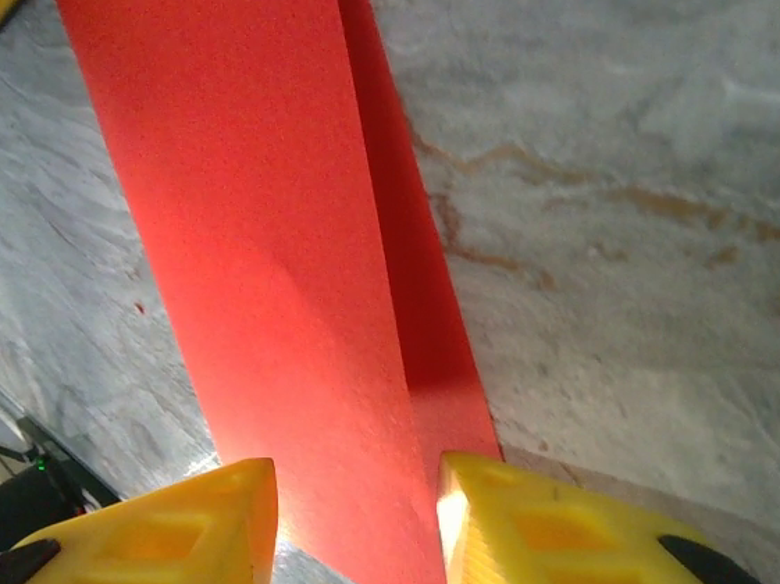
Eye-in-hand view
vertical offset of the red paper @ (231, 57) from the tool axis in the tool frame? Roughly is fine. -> up: 7 cm
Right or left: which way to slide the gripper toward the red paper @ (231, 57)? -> left
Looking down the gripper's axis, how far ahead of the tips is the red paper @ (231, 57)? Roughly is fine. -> 4 cm
